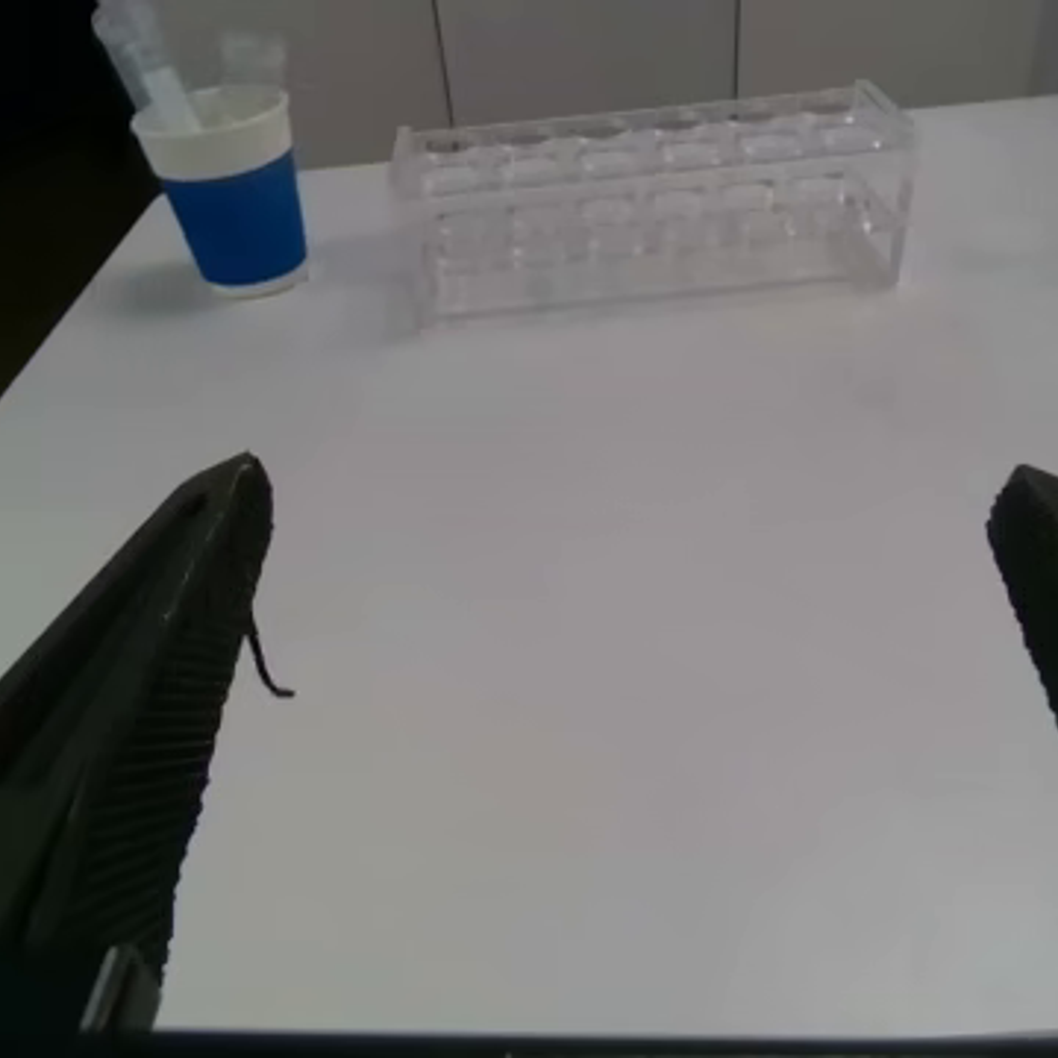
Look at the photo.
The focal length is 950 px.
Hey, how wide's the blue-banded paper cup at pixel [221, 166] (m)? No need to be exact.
I'd estimate 0.06 metres.
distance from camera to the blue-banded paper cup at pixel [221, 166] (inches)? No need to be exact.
Roughly 18 inches.
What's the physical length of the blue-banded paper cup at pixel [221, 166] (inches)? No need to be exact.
I make the blue-banded paper cup at pixel [221, 166] about 4 inches.
